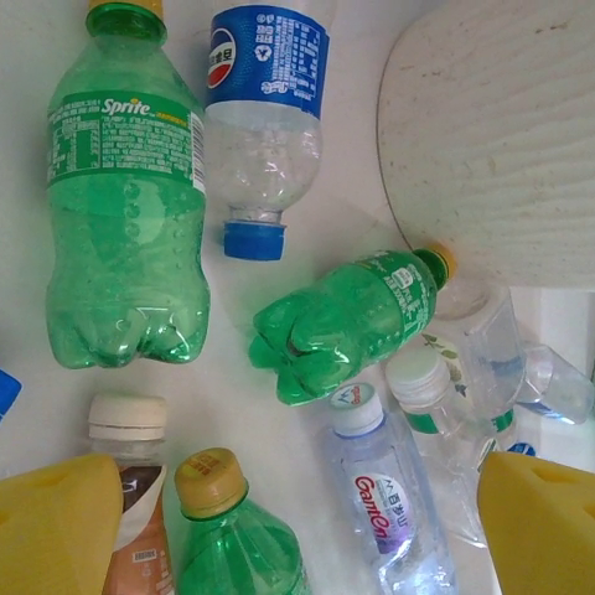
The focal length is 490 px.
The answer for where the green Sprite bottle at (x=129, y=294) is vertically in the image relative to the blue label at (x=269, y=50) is down.
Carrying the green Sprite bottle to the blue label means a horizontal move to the right in the frame.
